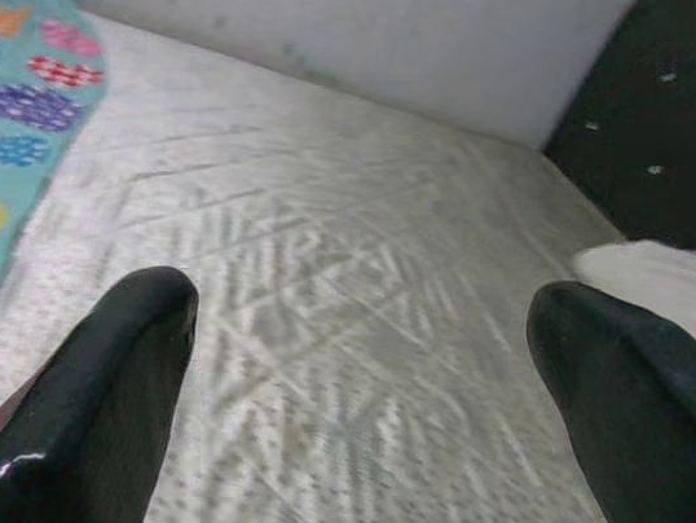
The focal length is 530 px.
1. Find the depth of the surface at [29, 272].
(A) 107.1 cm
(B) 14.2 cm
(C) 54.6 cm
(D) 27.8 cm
C
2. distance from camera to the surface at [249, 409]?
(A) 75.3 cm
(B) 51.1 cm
B
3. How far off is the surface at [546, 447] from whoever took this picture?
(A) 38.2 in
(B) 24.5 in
B
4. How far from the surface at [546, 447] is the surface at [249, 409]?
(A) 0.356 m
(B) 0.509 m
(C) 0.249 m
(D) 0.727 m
A
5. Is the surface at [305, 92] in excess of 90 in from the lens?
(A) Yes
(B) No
B
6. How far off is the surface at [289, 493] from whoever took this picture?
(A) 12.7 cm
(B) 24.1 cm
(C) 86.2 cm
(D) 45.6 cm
D
